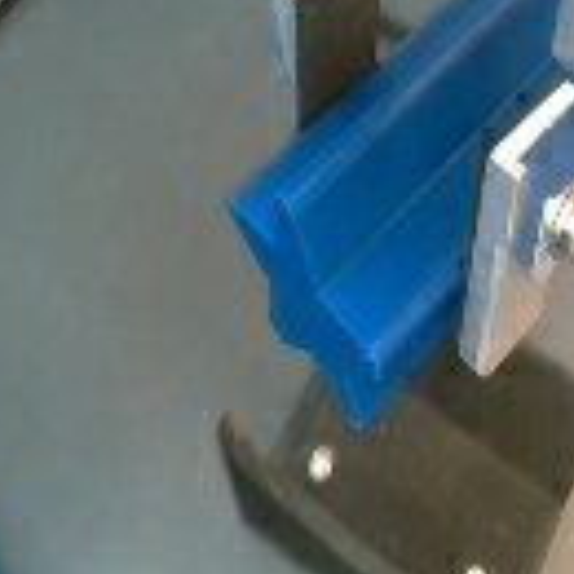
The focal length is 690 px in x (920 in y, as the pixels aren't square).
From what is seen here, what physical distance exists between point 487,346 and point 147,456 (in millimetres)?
223

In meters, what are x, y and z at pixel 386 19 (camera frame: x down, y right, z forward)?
(-0.114, 0.058, 0.405)

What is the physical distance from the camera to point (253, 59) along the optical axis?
408 mm

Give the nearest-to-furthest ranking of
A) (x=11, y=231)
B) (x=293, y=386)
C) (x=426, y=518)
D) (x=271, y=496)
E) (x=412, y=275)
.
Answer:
(x=412, y=275), (x=271, y=496), (x=426, y=518), (x=293, y=386), (x=11, y=231)

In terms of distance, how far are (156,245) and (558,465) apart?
21.0 centimetres

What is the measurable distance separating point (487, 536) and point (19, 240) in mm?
253

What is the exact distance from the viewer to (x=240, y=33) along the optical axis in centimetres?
41.8

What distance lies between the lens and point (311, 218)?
12.5 centimetres

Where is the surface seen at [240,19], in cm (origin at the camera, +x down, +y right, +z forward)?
(-11.6, -2.6, 42.2)

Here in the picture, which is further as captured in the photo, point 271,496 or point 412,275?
point 271,496

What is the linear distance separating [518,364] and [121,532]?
0.589ft

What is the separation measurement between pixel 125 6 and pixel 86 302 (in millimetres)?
152

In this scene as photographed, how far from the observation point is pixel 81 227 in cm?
36.7

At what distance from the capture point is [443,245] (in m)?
0.133

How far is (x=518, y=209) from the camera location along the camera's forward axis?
0.347ft

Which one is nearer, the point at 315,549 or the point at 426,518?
the point at 315,549

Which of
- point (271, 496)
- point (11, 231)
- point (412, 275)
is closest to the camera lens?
point (412, 275)

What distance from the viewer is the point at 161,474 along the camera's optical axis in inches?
12.24

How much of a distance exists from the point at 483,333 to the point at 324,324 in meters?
0.030

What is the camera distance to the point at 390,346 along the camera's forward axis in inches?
4.82

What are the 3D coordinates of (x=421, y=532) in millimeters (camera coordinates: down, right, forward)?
(78, 57, 285)

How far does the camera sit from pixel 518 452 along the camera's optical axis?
29.2 cm

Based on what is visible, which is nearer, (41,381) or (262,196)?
(262,196)
